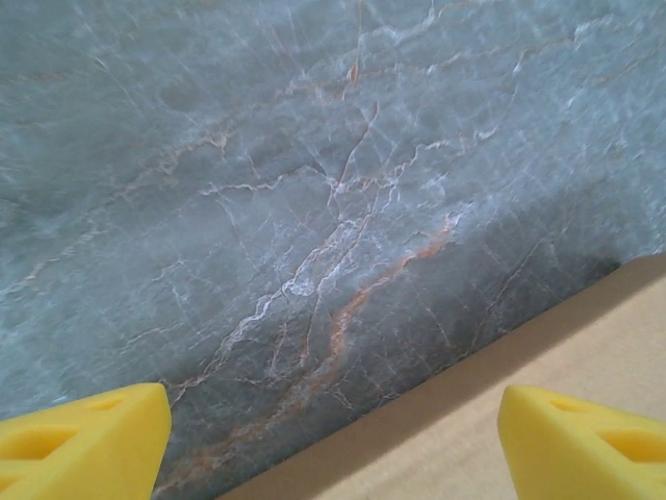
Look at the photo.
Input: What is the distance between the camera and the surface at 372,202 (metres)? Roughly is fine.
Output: approx. 0.19 metres
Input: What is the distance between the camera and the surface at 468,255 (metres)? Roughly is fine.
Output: approx. 0.20 metres
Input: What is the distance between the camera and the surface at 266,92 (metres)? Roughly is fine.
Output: approx. 0.18 metres
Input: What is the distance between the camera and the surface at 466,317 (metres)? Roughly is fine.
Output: approx. 0.20 metres
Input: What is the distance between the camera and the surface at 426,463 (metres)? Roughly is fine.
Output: approx. 0.13 metres
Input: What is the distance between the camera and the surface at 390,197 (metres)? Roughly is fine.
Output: approx. 0.19 metres
